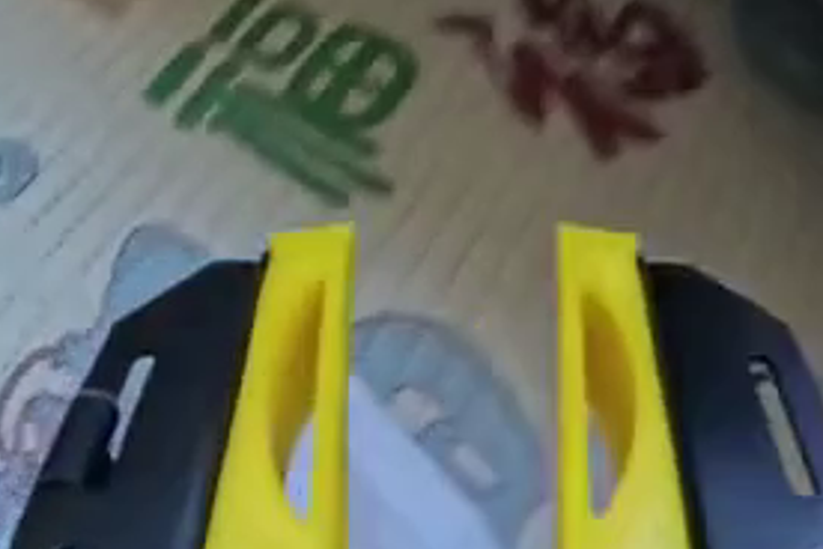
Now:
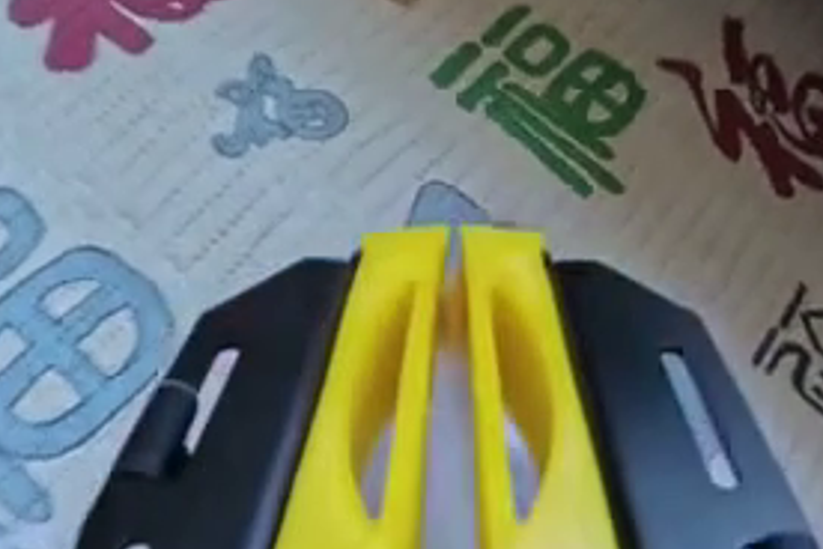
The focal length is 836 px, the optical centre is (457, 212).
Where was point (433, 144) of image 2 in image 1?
[146, 178]
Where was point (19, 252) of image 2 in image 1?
out of view
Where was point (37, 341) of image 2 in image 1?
out of view
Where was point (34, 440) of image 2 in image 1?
out of view
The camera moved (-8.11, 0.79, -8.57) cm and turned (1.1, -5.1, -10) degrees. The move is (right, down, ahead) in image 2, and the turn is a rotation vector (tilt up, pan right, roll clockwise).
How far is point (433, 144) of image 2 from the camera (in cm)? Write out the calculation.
In image 1: (146, 178)
Lens distortion: too large to triangulate
Estimated depth ≈ 41.8 cm
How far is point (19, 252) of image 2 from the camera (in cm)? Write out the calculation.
In image 1: out of view, so can't triangulate
Estimated depth ≈ 33.8 cm
